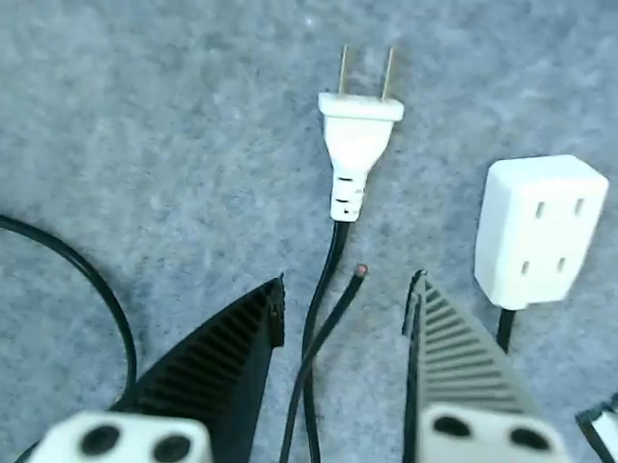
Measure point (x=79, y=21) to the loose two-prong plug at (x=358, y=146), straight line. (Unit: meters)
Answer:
0.081 m
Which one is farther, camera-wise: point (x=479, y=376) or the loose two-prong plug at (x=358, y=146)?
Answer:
The loose two-prong plug at (x=358, y=146)
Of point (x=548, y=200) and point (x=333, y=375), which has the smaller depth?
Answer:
Point (x=548, y=200)
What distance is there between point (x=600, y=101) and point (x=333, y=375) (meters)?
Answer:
0.137 m
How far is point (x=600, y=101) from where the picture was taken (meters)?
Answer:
0.132 m
